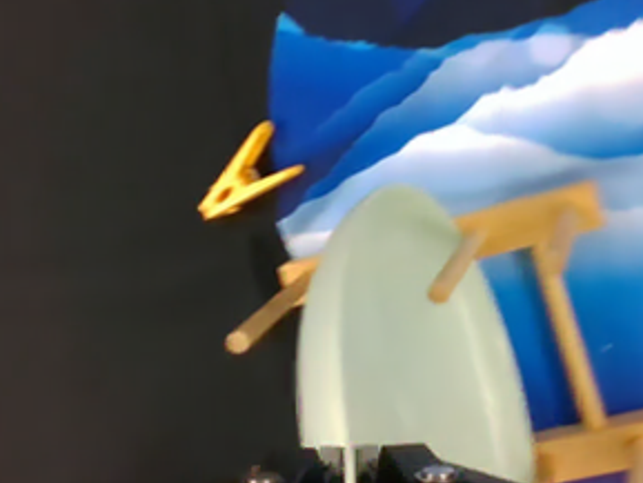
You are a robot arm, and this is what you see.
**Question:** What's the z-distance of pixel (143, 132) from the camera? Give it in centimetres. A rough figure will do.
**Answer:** I'd estimate 53 centimetres.

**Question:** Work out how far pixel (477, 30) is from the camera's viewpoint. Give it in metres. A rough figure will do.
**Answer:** Maybe 0.46 metres.

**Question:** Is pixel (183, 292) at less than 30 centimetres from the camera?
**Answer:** no

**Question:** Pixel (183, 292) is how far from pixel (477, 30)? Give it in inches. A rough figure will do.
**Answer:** It comes to 8 inches.

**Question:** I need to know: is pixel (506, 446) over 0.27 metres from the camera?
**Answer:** yes

